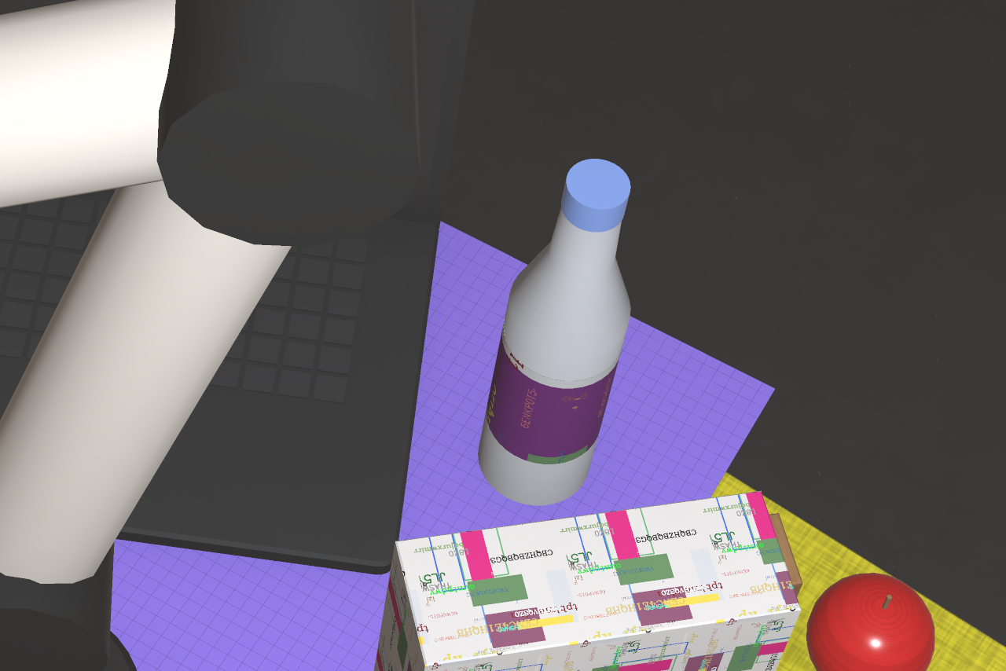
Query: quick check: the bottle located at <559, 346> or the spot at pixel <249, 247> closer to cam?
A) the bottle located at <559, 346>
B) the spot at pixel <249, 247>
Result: B)
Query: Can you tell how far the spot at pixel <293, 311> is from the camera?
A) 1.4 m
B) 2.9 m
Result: A)
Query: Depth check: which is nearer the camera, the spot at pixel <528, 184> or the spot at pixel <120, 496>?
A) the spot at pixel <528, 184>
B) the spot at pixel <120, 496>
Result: B)
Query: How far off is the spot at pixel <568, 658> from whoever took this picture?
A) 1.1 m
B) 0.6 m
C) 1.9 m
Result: A)
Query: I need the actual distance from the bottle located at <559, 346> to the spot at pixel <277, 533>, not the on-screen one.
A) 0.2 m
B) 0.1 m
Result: A)
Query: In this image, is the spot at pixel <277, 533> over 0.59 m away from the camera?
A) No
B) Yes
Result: B)
